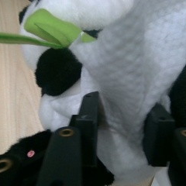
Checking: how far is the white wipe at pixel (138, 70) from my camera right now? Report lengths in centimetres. Around 7.9 centimetres.
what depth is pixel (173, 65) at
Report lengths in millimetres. Around 82 millimetres.
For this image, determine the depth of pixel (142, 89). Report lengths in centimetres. Around 8.3 centimetres.
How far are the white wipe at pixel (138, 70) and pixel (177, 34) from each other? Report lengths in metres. Around 0.026 metres.
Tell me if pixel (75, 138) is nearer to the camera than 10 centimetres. Yes.
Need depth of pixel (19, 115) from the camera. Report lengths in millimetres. Around 202 millimetres.
